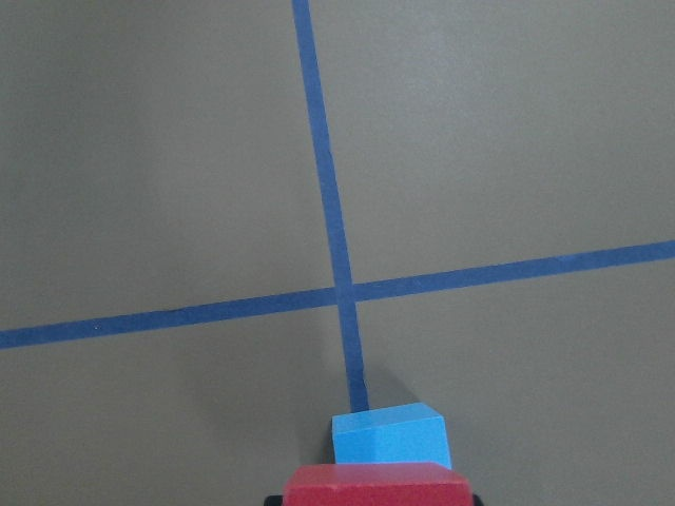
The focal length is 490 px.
Query: Which is the more distant of the blue block @ (389, 438) and point (533, 392)? Answer in a sentence.
Result: That would be point (533, 392).
